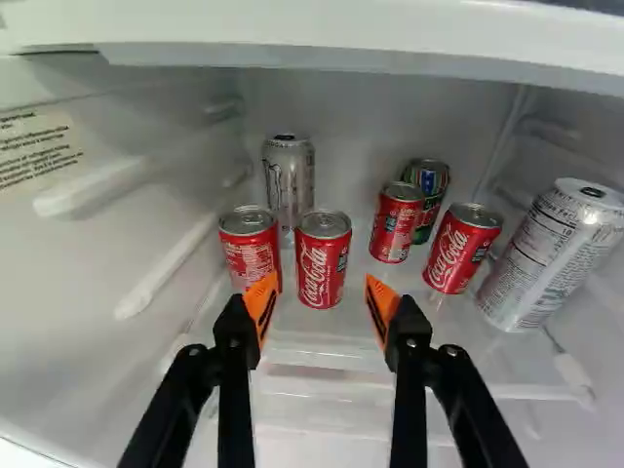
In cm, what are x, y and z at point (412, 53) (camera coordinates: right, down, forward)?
(3.2, -6.7, 8.1)

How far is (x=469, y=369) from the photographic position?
109 millimetres

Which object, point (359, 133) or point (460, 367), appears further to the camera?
point (359, 133)

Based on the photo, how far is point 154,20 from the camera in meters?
0.079

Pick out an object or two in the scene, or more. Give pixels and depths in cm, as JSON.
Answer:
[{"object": "large silver can", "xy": [552, 257], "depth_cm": 19.1}, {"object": "slim silver can", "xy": [289, 182], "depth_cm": 28.0}, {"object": "green can", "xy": [428, 184], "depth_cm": 30.7}, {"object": "shelf", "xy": [322, 349], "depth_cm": 23.3}]

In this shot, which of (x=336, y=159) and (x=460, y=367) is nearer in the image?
(x=460, y=367)

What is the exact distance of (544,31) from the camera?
7.2 centimetres

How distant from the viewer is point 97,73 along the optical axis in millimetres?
131

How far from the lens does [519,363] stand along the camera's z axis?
22.6 cm

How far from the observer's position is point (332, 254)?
8.60 inches

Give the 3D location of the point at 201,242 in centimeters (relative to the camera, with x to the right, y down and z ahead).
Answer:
(-12.8, -0.2, 25.0)

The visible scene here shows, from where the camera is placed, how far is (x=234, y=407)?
0.094m

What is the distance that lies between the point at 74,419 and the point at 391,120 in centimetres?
41.6

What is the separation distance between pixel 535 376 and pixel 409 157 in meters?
0.295

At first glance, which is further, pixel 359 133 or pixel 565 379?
pixel 359 133

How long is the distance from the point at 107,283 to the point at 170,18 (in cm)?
15.7

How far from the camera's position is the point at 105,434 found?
0.517ft

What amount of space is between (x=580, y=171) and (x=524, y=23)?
24.7 centimetres
